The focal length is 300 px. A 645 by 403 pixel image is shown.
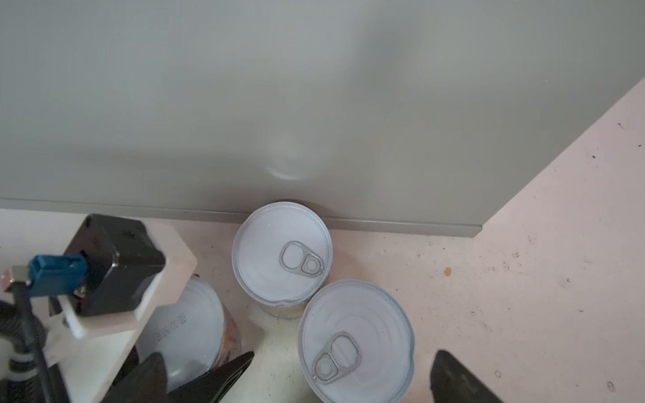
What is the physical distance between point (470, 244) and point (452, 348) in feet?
0.289

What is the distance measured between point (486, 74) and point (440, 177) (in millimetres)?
82

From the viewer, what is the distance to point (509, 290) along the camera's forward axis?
274mm

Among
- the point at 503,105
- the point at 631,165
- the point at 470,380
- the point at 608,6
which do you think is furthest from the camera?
the point at 631,165

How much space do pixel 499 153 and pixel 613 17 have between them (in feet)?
0.262

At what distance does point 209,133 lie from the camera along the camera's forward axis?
18.6 centimetres

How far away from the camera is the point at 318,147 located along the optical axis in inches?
7.67

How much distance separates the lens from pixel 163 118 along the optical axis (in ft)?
0.573

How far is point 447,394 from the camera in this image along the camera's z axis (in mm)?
90

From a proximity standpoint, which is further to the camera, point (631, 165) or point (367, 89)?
point (631, 165)

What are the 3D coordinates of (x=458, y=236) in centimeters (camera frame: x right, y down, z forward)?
(12.3, 3.0, 29.3)

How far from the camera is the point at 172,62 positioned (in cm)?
14.1

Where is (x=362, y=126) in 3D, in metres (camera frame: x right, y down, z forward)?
(0.022, -0.041, 0.176)

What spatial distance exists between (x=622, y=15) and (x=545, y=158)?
86 millimetres

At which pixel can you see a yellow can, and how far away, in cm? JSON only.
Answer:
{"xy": [355, 347], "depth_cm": 19.6}

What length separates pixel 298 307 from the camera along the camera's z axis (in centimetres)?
21.7

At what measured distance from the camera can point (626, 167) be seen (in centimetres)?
33.0

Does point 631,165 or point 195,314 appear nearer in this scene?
point 195,314
